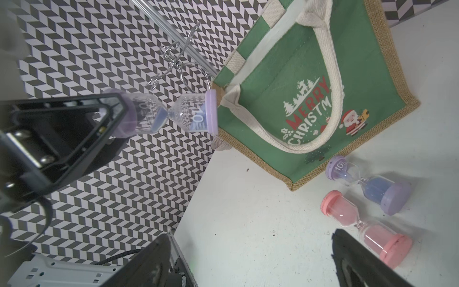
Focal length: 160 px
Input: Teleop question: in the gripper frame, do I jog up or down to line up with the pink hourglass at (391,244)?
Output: down
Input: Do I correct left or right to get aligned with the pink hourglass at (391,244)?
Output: right
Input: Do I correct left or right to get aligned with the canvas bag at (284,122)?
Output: right
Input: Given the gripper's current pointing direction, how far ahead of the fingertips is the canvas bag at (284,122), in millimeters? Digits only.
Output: 167
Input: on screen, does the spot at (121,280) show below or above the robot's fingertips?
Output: below
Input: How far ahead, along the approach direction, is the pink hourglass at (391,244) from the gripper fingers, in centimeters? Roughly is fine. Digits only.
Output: 6
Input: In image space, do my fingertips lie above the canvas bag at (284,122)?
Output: no
